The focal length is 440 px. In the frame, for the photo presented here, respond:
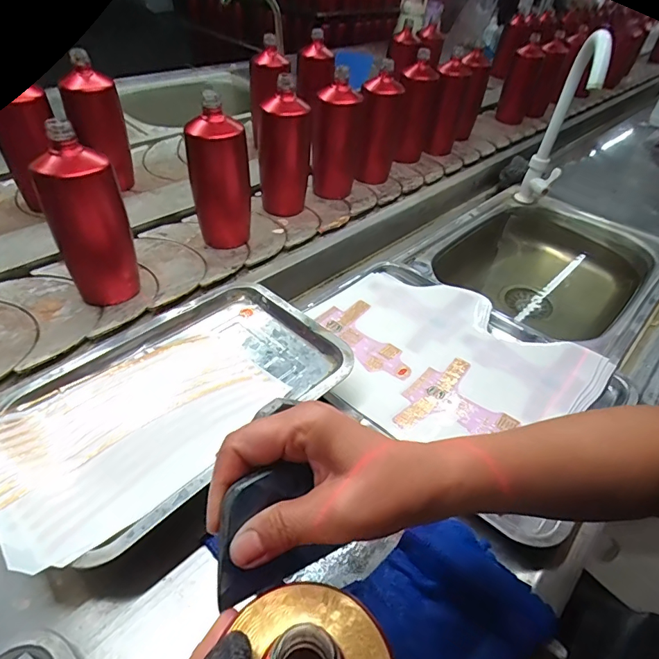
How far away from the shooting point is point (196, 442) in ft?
1.29

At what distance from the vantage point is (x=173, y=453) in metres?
0.39

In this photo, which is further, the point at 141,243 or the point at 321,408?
the point at 141,243

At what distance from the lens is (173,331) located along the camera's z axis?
0.50m

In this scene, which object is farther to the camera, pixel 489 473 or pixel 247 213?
pixel 247 213

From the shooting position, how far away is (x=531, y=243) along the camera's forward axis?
0.88 metres

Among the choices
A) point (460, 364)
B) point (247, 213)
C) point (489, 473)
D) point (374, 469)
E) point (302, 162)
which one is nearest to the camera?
point (374, 469)

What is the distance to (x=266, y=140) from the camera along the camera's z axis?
72.4 cm

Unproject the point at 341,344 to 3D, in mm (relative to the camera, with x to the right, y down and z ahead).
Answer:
(13, 16, 475)

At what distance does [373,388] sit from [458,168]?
0.70 m

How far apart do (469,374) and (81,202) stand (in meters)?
0.49

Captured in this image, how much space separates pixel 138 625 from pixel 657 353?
25.55 inches

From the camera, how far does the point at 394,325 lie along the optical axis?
0.60 m

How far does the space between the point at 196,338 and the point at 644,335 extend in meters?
0.59

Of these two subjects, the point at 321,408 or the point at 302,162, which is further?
the point at 302,162

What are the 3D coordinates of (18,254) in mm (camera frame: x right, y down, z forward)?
(-434, -105, 618)

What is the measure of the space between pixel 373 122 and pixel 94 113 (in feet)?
1.60

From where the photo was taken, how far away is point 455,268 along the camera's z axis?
1.17 meters

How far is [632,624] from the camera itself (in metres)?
0.37

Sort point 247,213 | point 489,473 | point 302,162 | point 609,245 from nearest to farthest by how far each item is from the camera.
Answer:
point 489,473 → point 247,213 → point 302,162 → point 609,245

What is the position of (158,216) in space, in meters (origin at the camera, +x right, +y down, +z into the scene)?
(-0.282, -0.186, 0.731)

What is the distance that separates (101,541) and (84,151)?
1.304 ft

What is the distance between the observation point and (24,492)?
1.126ft
